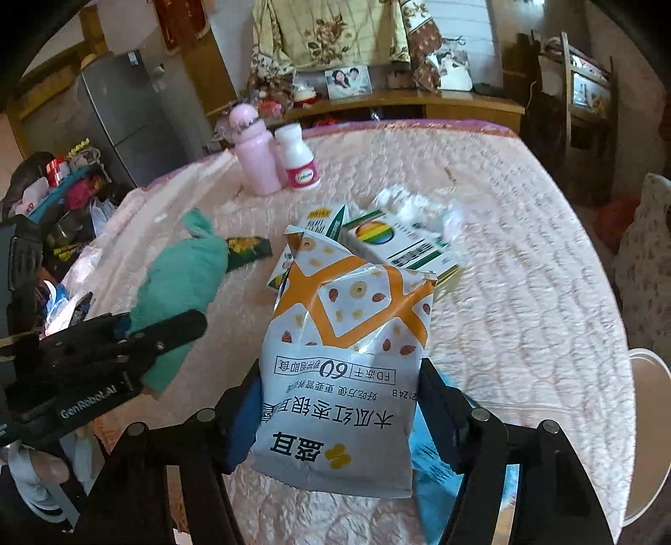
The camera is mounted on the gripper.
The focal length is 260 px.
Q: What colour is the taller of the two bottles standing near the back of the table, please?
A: Light pink
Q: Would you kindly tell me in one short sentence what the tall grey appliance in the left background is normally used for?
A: It is normally used for keeping food and drinks cold.
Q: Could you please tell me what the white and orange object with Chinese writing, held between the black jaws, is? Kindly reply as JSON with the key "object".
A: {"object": "food packet"}
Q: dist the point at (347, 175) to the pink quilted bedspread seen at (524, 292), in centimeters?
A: 31.9 cm
